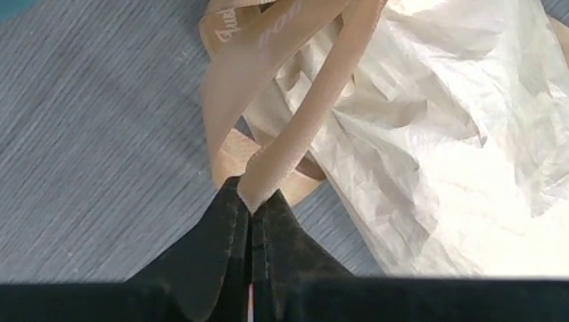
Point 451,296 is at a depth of 35 millimeters.
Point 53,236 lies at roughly 268 millimeters from the camera.
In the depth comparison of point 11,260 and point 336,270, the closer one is point 336,270.
